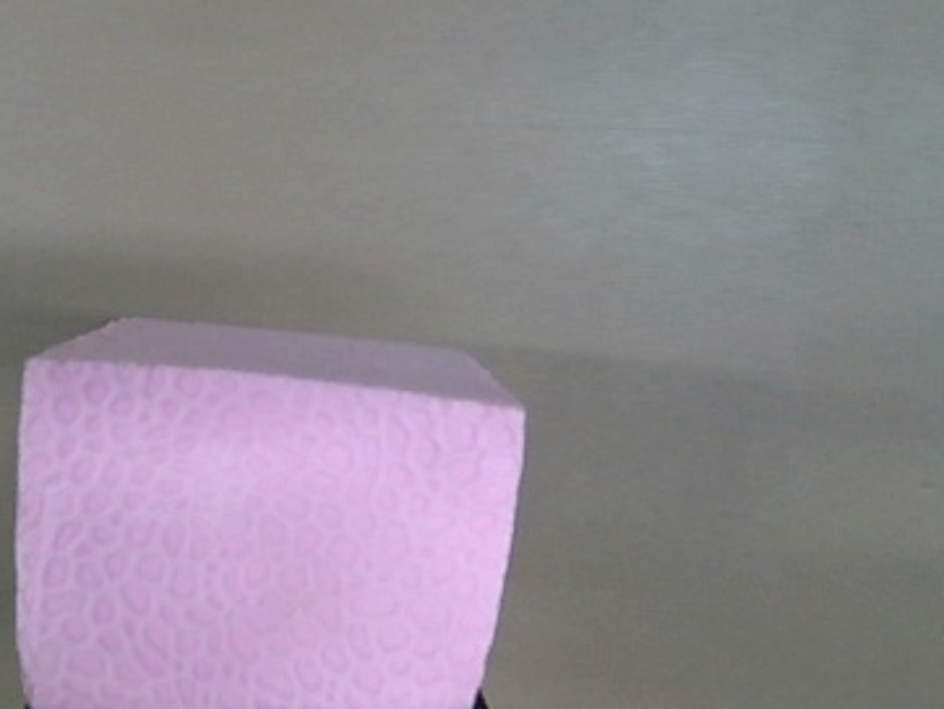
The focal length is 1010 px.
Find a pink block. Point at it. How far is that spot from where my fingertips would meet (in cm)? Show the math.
Where the fingertips would meet: at (265, 678), depth ≈ 16.4 cm
Pink block: at (264, 517), depth ≈ 11.7 cm
Ahead = object depth − fingertip depth = 11.7 − 16.4 = -4.7 cm
Right of the fingertips ≈ 0.3 cm
Down from the fingertips ≈ -3.6 cm
Distance = √(ahead² + right² + down²) = √((-4.7)² + 0.3² + (-3.6)²) = 5.9 cm
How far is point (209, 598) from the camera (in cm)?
11.7
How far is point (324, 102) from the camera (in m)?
0.26
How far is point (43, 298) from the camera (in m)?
0.27
